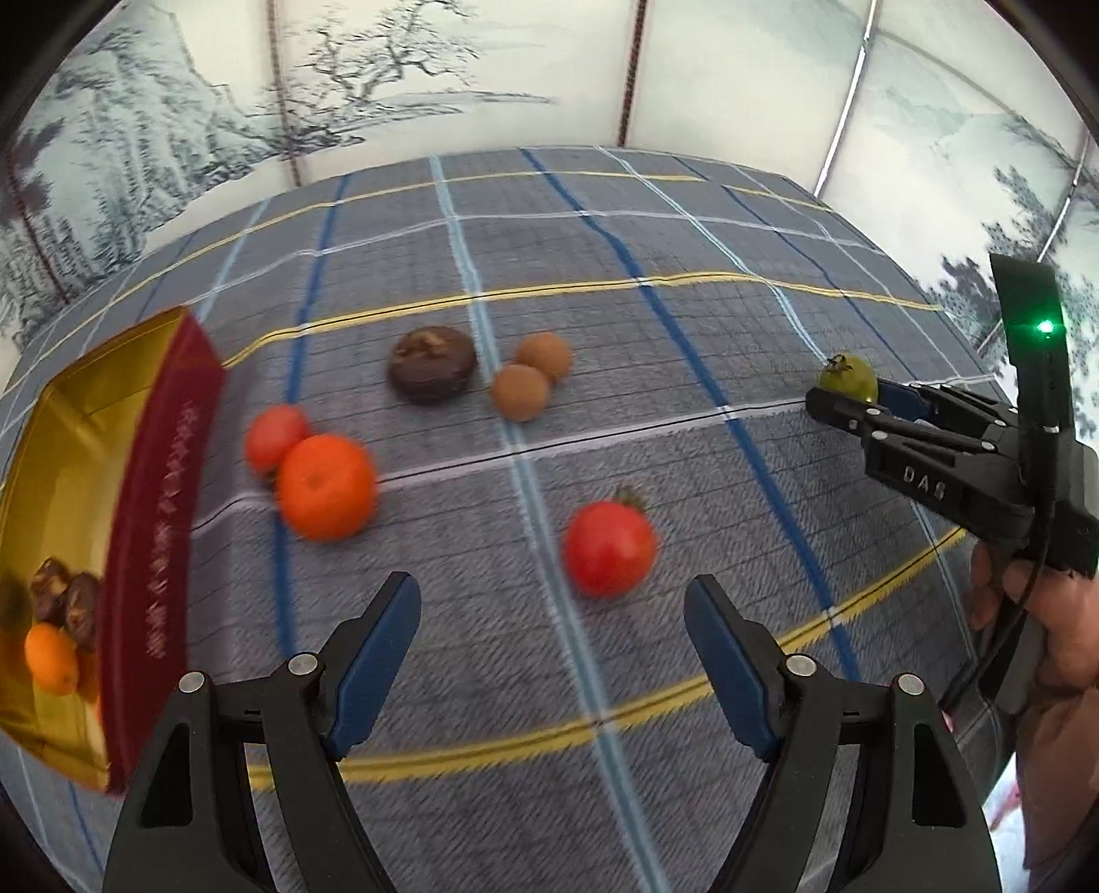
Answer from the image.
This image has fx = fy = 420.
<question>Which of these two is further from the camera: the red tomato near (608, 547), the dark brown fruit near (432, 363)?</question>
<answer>The dark brown fruit is the farther one.</answer>
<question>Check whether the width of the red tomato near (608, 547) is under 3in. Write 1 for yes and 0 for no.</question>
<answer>1</answer>
